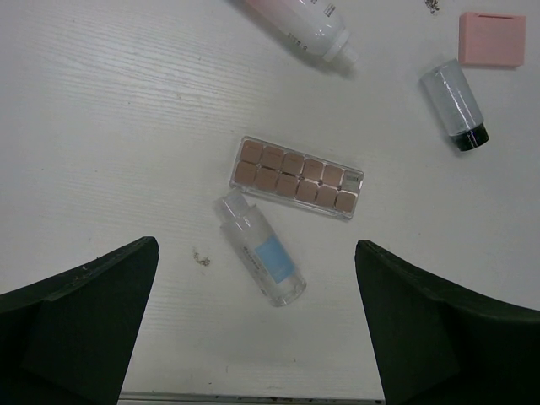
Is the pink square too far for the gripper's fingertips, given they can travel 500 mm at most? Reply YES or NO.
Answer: NO
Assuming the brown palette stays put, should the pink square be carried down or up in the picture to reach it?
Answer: Down
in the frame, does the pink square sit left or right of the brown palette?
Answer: Right
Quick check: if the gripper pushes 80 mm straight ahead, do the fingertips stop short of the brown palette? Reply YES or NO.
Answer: YES
